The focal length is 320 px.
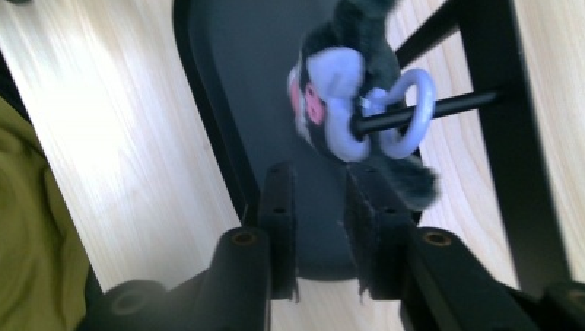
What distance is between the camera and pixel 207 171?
0.289 m

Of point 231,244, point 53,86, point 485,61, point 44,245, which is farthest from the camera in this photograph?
point 44,245

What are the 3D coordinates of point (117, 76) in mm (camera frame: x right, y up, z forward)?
(-157, 80, 285)

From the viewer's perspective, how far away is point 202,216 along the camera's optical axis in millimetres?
295

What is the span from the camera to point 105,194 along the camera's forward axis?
29.8 cm

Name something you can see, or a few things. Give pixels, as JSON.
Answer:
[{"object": "plush", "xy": [327, 104]}]

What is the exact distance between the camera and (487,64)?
9.0 cm

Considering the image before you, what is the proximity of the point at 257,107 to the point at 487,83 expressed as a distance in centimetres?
20.7

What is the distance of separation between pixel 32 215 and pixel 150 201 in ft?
0.514

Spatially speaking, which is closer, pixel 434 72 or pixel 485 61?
pixel 485 61

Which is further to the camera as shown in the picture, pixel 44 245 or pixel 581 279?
pixel 44 245

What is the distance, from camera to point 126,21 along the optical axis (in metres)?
0.278

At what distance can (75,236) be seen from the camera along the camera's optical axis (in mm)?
368

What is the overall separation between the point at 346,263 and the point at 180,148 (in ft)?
0.602

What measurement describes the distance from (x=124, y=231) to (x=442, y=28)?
0.306 metres

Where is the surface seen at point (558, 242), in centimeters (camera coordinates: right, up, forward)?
(6.8, -2.0, 8.0)

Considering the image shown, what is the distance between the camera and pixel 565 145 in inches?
10.50

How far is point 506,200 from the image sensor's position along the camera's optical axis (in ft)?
0.317
